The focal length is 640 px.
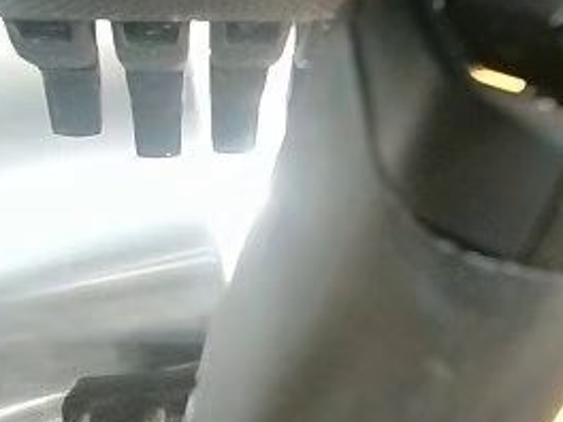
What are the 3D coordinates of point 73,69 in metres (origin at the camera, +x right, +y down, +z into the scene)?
(-0.047, -0.032, 0.144)

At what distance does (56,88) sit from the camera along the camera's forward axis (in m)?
0.156

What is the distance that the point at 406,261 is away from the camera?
0.049 m

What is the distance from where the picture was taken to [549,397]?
57 mm

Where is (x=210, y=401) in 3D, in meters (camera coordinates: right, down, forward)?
(-0.008, 0.022, 0.073)

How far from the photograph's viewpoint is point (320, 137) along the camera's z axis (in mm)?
54

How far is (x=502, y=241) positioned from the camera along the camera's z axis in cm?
4.6

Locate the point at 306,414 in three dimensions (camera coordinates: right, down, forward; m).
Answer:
(0.002, 0.019, 0.060)

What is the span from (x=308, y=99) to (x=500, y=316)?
0.024 metres

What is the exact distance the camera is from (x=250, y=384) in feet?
0.210

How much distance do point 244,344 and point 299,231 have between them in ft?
0.050

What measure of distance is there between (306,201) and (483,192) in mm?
16

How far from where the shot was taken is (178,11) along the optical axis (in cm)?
8.2

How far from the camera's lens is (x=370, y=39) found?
50mm

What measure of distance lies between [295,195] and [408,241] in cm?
1.2

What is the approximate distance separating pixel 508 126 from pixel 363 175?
1.1 centimetres

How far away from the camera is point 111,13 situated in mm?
83
